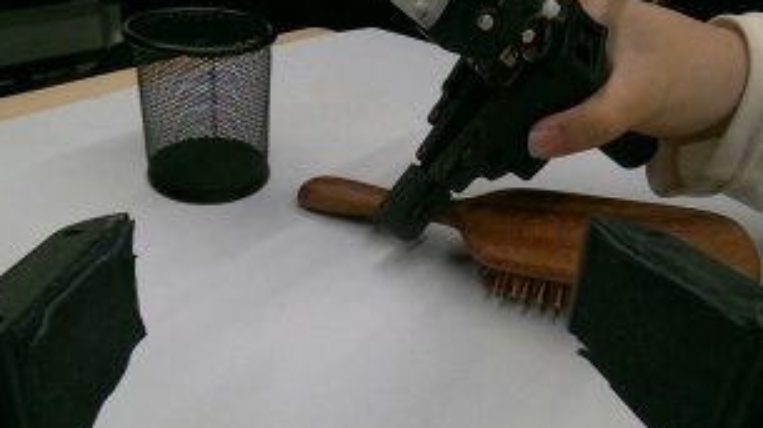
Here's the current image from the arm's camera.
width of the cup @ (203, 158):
7.5cm
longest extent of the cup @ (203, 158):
12.5cm
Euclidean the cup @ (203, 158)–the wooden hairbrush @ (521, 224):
18.5cm
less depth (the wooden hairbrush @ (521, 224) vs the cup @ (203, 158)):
The wooden hairbrush
